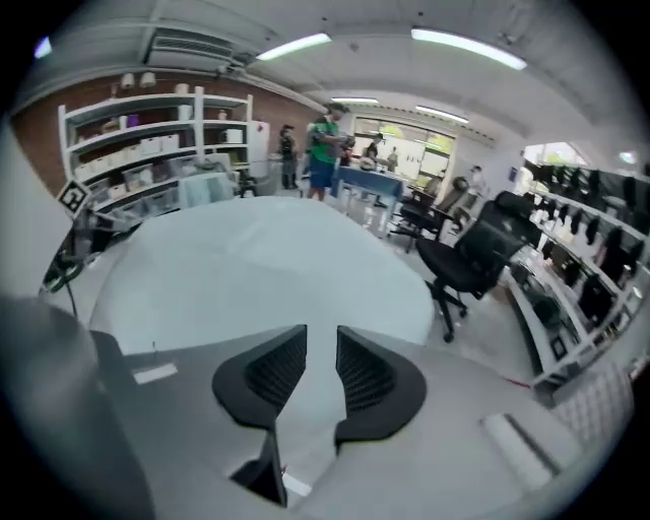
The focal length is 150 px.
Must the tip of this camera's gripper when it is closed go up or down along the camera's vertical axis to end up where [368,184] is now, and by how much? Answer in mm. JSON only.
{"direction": "up", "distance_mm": 933}

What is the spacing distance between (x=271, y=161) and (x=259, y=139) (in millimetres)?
680

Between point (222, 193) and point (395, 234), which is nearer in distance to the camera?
point (222, 193)

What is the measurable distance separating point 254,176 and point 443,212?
3.539 metres

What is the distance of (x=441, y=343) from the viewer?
880 millimetres

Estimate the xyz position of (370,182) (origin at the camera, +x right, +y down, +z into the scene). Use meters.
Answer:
(0.586, -0.897, 1.759)

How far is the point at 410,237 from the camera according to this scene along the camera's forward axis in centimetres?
199.7

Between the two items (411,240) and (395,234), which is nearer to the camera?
(411,240)

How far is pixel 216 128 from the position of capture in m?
2.229

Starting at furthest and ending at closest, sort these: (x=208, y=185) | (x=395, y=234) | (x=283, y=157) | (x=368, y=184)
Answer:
(x=283, y=157) → (x=395, y=234) → (x=368, y=184) → (x=208, y=185)

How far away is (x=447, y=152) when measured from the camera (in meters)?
3.843

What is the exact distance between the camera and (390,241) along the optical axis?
6.798 ft

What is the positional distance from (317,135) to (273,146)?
10.307ft

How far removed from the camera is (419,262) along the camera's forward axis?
1735mm

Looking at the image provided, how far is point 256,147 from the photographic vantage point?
9.072 feet

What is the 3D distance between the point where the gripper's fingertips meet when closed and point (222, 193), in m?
1.799

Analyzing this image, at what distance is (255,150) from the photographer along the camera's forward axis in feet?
9.127

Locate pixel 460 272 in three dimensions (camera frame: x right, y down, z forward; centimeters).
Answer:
(91.7, 12.1, 81.8)

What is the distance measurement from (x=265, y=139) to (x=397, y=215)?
332.6cm

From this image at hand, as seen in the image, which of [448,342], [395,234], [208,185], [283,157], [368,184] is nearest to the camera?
[448,342]

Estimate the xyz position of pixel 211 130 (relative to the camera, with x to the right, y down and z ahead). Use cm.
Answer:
(-224.7, -251.2, 217.7)

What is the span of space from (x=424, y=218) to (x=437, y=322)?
1.202m

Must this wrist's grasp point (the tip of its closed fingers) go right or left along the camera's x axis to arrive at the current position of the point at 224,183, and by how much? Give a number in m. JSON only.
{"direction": "left", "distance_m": 1.031}

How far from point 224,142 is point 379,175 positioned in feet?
9.652

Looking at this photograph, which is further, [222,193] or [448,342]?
[222,193]

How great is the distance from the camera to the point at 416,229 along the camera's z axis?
2.019 metres

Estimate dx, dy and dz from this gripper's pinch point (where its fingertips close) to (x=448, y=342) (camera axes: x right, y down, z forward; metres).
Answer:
(0.951, 0.612, 0.764)
